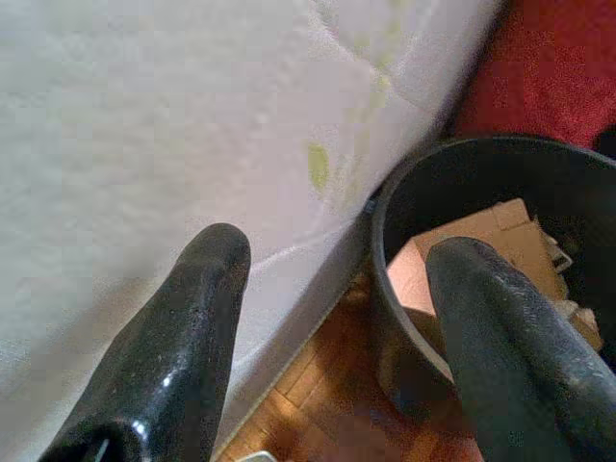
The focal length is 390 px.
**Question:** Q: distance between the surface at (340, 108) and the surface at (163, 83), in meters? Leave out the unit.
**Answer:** 0.106

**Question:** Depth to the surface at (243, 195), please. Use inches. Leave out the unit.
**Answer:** 5.9

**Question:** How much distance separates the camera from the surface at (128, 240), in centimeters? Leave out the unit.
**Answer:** 11.0

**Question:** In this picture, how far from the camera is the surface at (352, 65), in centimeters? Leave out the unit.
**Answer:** 17.0

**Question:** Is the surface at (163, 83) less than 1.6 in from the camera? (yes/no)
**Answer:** No

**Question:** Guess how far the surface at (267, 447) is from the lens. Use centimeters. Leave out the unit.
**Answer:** 49.8

